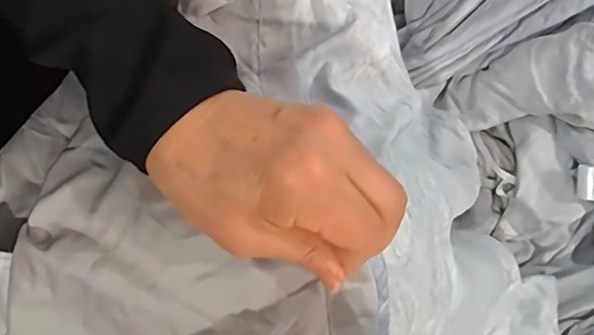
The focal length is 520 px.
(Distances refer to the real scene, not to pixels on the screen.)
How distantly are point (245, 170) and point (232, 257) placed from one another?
75 millimetres

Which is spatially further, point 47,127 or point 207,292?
point 47,127

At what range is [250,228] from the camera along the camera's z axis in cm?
22.6

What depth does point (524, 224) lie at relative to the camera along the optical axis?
66.3 centimetres

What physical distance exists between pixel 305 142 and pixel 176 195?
0.064 m

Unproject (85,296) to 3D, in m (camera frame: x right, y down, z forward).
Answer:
(-0.108, 0.066, 0.265)

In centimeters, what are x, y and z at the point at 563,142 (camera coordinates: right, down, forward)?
(32.4, -3.1, 64.1)

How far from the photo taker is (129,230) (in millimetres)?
266

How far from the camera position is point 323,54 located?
0.354 meters

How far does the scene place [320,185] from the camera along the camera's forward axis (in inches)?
8.09

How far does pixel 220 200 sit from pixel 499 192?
537 millimetres

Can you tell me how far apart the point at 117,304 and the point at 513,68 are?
21.36 inches

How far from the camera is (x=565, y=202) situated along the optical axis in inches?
24.93

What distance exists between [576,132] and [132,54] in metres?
0.582

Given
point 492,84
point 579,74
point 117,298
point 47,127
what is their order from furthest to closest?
point 492,84 → point 579,74 → point 47,127 → point 117,298

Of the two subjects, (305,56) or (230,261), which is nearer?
(230,261)

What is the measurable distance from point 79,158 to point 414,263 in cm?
19.3

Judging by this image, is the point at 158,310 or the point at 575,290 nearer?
the point at 158,310

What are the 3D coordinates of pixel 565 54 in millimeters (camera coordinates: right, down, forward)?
(301, -128, 591)

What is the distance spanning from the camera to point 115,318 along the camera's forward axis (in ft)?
0.885

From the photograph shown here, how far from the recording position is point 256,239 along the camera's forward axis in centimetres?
22.9

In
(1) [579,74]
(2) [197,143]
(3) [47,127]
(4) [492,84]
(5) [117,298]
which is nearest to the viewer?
(2) [197,143]

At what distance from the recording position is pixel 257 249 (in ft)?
0.765
